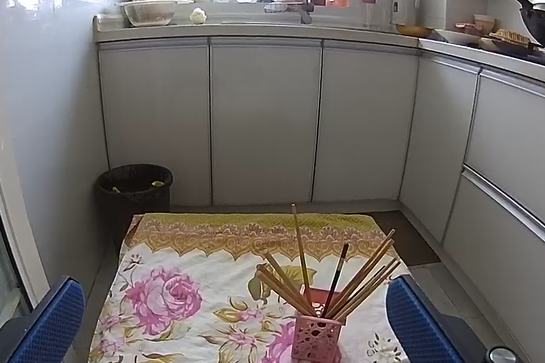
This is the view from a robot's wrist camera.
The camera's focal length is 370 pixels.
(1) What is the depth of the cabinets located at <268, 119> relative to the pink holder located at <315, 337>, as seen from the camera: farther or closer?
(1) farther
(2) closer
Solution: (1)
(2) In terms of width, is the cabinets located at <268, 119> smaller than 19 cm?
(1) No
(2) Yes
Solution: (1)
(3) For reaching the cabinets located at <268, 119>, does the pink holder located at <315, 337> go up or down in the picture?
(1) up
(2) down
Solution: (1)
